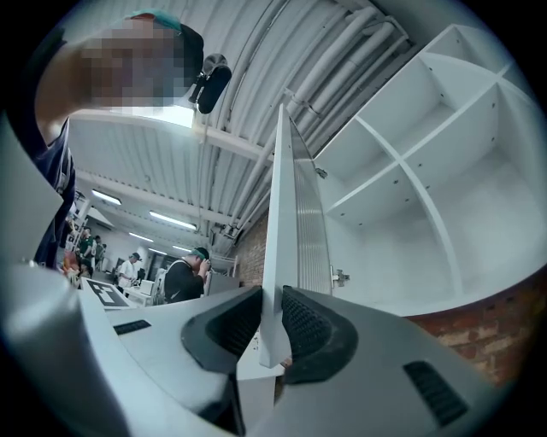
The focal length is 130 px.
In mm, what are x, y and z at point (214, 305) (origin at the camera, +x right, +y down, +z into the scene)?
(-34, 51, 63)

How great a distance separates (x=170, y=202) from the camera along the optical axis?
2.502m

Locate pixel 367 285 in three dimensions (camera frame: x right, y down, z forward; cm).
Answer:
(34.8, 24.6, 38.5)

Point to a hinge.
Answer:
(339, 277)

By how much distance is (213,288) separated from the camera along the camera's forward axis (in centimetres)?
179.3

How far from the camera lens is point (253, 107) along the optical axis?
44.74 inches

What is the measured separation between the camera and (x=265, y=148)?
3.844 ft

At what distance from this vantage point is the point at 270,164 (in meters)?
1.403

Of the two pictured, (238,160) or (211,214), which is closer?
(238,160)

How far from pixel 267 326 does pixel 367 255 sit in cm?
51.0

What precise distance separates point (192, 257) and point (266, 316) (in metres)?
1.400

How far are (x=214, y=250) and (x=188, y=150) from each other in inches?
137.48

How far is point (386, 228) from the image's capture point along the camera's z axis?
0.400 meters

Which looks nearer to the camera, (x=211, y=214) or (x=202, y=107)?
(x=202, y=107)

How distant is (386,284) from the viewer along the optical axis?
0.335 m

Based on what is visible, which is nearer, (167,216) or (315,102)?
(315,102)

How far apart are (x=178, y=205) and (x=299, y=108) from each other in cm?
301.5

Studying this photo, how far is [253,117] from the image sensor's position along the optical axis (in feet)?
4.034
